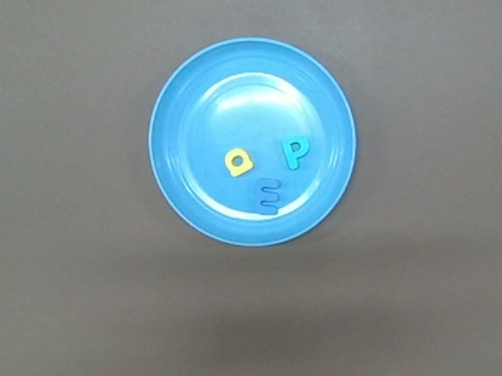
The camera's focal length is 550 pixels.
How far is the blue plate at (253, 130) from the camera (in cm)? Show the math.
Physical span ≈ 19.7 cm
Edge pixels: (179, 68), (326, 215)
Apparent span = √((326 − 179)² + (215 − 68)²) = 208 px
Depth = focal length × physical span / apparent span = 550 × 19.7 / 208 = 52.1 cm
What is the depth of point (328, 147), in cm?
53.9
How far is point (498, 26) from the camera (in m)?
0.523
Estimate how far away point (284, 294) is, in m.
0.572
